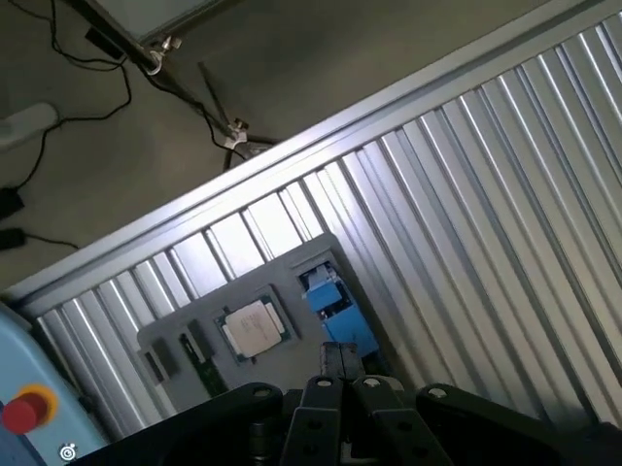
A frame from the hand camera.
Is the spot at x=451, y=343 farther from the camera than the spot at x=16, y=196? Reply YES or NO. NO
Under 0.05 m from the camera, the spot at x=237, y=400? Reply YES or NO. NO
I need the actual distance from the spot at x=126, y=16 to the spot at x=60, y=189, not the on-screen one. I need it in metres. 0.559
How far into the scene is the spot at x=254, y=429, counting from the camera (metres)? 0.096
does the spot at x=126, y=16 sit further than 2 m away from the lens
Reply YES or NO. NO
In terms of depth, which comes first from the camera: the spot at x=114, y=240 or the spot at x=60, y=189? spot at x=114, y=240
